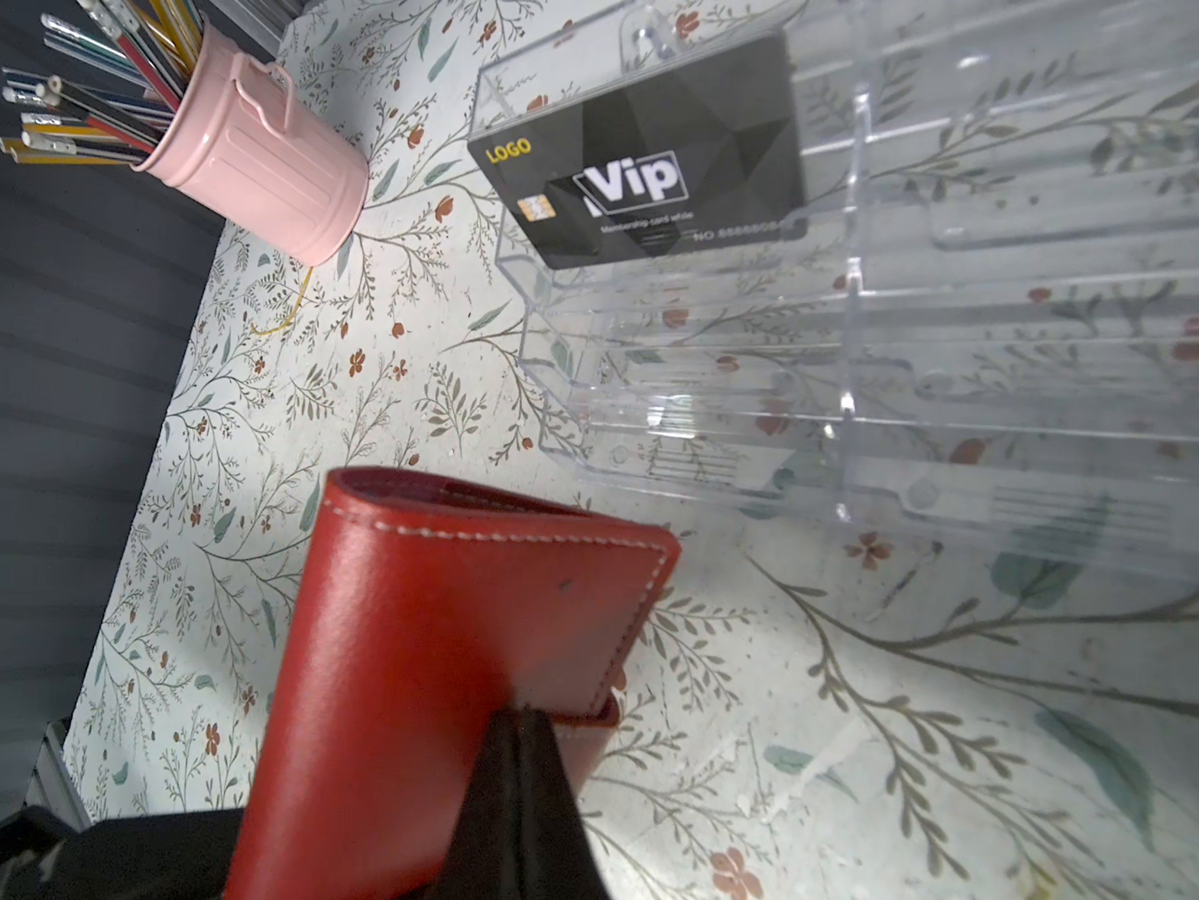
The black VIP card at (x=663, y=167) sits 13.4 cm from the camera.
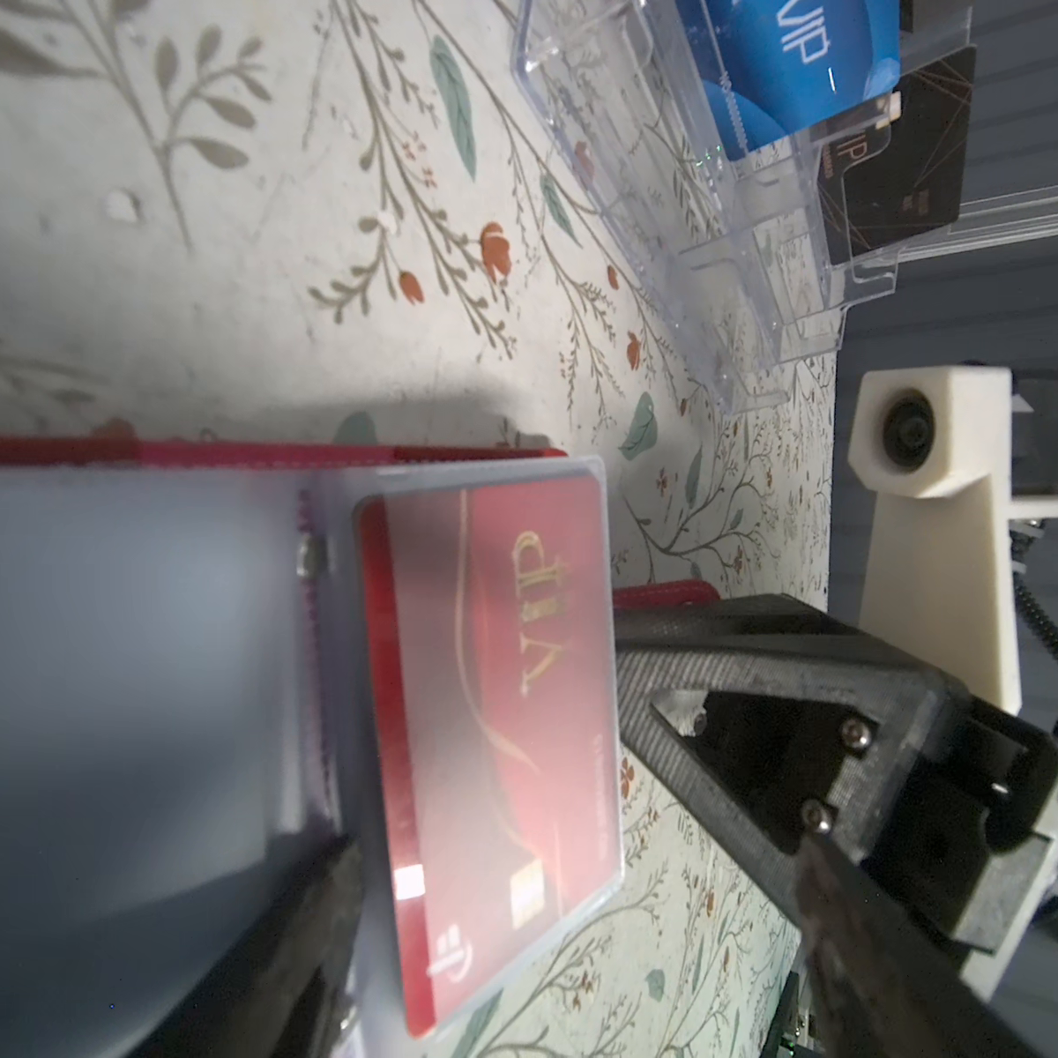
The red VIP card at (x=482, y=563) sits 10.6 cm from the camera.
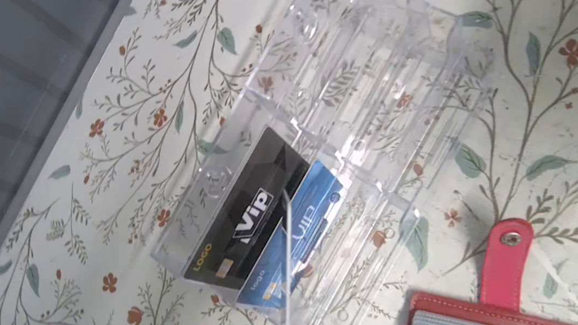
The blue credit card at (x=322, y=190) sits 21.6 cm from the camera.
